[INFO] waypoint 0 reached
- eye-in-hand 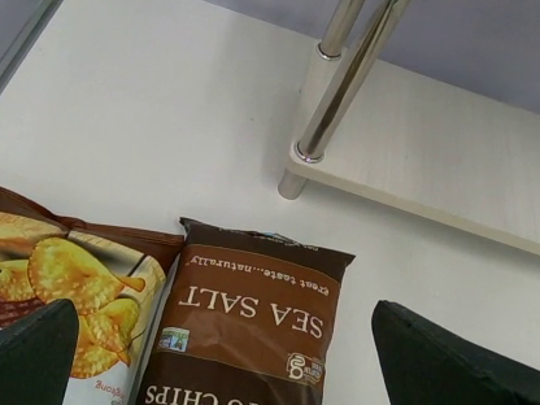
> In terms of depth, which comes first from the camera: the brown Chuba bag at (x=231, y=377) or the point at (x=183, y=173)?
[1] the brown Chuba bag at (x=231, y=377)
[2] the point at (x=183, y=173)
[1] the brown Chuba bag at (x=231, y=377)
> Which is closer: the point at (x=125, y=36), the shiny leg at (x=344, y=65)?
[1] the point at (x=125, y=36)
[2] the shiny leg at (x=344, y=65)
[2] the shiny leg at (x=344, y=65)
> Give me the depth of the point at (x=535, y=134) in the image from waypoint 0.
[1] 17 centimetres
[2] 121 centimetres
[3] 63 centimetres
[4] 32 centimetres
[3] 63 centimetres
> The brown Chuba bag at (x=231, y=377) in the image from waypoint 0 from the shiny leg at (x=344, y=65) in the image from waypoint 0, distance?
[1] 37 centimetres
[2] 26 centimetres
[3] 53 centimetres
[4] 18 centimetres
[2] 26 centimetres
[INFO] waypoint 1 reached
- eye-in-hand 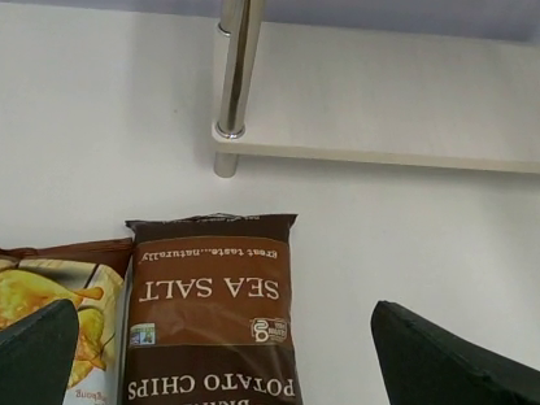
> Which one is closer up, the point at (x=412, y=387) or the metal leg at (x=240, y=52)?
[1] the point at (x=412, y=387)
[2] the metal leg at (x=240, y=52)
[1] the point at (x=412, y=387)
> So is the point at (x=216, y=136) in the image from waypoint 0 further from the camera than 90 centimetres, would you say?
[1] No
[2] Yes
[1] No
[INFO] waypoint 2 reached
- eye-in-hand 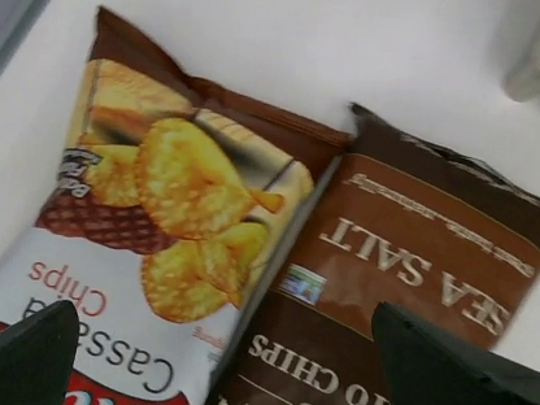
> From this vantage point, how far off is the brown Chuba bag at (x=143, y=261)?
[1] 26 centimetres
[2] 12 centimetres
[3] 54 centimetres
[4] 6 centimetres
[1] 26 centimetres
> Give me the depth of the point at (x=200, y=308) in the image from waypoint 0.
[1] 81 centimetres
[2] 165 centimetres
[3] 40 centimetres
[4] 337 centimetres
[3] 40 centimetres
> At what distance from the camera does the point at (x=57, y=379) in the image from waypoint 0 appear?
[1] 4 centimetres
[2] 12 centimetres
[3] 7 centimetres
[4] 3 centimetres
[2] 12 centimetres
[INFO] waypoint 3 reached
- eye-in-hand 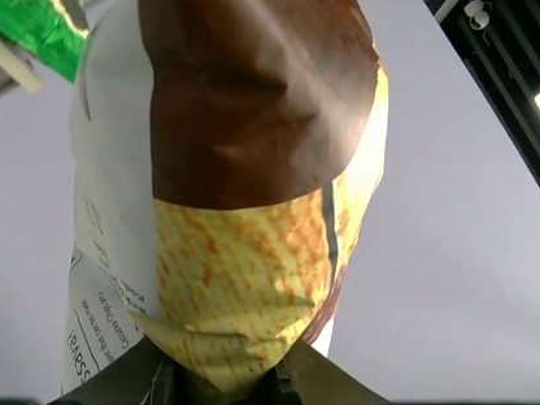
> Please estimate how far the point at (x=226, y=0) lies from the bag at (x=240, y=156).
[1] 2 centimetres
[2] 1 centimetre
[1] 2 centimetres
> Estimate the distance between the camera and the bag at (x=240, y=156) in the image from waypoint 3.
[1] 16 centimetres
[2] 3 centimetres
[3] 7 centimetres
[3] 7 centimetres
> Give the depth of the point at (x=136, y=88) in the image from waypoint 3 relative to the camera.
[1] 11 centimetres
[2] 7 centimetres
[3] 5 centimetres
[2] 7 centimetres
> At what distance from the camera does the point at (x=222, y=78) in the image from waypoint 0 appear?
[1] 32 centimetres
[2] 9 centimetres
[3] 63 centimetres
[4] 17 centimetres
[3] 63 centimetres
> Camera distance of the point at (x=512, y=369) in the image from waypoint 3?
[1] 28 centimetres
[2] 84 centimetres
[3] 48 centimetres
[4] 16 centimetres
[2] 84 centimetres
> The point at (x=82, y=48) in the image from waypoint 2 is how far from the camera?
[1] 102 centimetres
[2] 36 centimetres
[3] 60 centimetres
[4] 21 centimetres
[2] 36 centimetres
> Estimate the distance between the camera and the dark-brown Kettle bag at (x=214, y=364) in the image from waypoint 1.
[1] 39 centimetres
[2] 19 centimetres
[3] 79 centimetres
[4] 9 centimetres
[1] 39 centimetres
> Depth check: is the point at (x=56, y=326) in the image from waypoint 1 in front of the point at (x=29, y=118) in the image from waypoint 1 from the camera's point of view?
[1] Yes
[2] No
[1] Yes
